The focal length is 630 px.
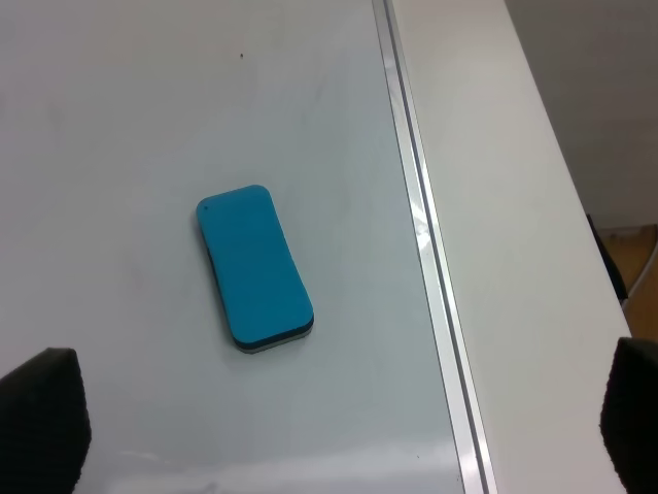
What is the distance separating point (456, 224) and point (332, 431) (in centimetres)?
18.8

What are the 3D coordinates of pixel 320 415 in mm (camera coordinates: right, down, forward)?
(-5, 104, 391)

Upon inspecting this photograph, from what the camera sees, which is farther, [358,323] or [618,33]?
[618,33]

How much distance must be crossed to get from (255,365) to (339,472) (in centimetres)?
8.6

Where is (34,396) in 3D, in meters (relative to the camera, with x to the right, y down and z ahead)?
(-0.046, 0.023, 0.100)

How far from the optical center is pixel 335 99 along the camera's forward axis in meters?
0.56

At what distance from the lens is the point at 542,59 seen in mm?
902

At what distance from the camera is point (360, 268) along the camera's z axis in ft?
1.49

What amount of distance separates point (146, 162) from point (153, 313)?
14.0 centimetres

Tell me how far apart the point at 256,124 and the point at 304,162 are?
59mm

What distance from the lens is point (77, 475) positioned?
0.12 meters

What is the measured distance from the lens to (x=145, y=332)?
419mm

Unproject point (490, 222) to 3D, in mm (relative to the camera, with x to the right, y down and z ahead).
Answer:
(124, -19, 483)

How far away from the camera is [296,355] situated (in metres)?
0.41

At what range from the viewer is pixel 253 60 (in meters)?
0.58

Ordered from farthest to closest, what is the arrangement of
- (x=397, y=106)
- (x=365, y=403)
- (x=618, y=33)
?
(x=618, y=33)
(x=397, y=106)
(x=365, y=403)

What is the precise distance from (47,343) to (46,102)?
0.766 feet

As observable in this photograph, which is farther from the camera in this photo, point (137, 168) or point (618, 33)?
point (618, 33)

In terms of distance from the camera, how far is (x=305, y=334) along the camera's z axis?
41.9 cm

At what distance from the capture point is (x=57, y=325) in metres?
0.42

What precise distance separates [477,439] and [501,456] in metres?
0.02

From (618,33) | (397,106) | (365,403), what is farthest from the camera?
(618,33)
